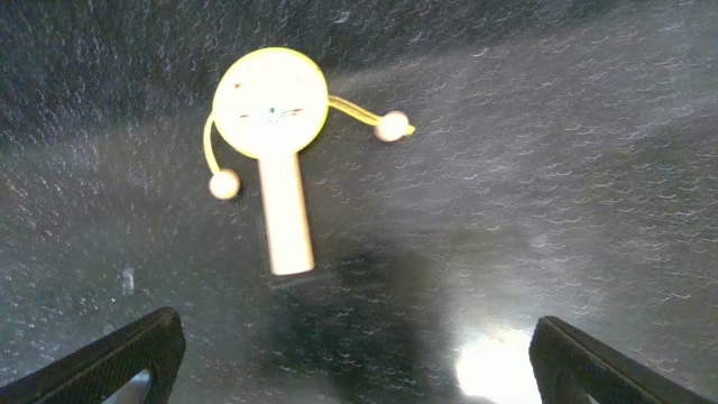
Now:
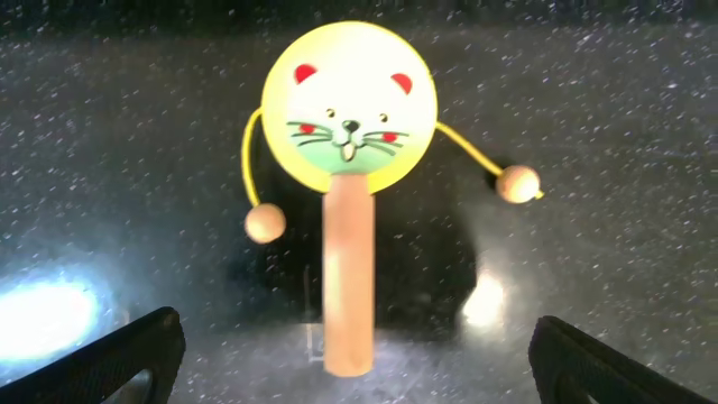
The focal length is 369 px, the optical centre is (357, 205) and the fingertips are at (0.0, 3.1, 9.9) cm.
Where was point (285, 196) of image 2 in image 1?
[238, 167]
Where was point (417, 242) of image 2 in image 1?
[336, 184]
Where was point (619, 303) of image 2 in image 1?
[500, 201]
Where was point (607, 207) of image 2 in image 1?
[465, 135]
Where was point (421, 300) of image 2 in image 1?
[348, 225]
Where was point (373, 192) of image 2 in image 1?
[294, 153]
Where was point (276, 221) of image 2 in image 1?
[233, 181]
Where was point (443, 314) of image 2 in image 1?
[368, 234]
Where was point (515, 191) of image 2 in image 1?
[390, 129]
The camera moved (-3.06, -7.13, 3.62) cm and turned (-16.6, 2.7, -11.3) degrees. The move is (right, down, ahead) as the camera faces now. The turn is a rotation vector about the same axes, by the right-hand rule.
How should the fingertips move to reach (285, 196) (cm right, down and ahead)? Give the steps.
In image 1: (238, 167)
Lens distortion: small
With the camera's turn undone = (238, 167) rotated by (16.6, -2.7, 11.3) degrees = (229, 23)
Disparity in y = 23 - 196 = -173 px
Pixels from centre = 23 - 205 = -182 px
Depth = (focal length · move down - pixels from centre · move ahead) / disparity = (369 · (-7.13) - (-182) · 3.62) / (-173) = (-2630.97 - (-658.84)) / (-173) = -1972.13 / (-173) = 11.4 cm
Right of the camera = (x - centre x) · depth / focal length = (285 - 357) · 11.4 / 369 = -2.2 cm
Down from the camera = (y - centre y) · depth / focal length = (196 - 205) · 11.4 / 369 = -0.3 cm
From the fingertips = (right, down, depth) - fingertips = (-2.2, -0.3, 11.4) - (0.0, 3.1, 9.9) = (-2.2, -3.4, 1.5) cm
Would the fingertips close on that exact spot? no
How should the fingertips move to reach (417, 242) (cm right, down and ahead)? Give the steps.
In image 1: (336, 184)
Lens distortion: small
With the camera's turn undone = (336, 184) rotated by (16.6, -2.7, 11.3) degrees = (332, 66)
Disparity in y = 66 - 242 = -176 px
Pixels from centre = 66 - 205 = -139 px
Depth = (focal length · move down - pixels from centre · move ahead) / disparity = (369 · (-7.13) - (-139) · 3.62) / (-176) = (-2630.97 - (-503.18)) / (-176) = -2127.79 / (-176) = 12.1 cm
Right of the camera = (x - centre x) · depth / focal length = (417 - 357) · 12.1 / 369 = 2.0 cm
Down from the camera = (y - centre y) · depth / focal length = (242 - 205) · 12.1 / 369 = 1.2 cm
From the fingertips = (right, down, depth) - fingertips = (2.0, 1.2, 12.1) - (0.0, 3.1, 9.9) = (2.0, -1.9, 2.2) cm
Would the fingertips close on that exact spot? no
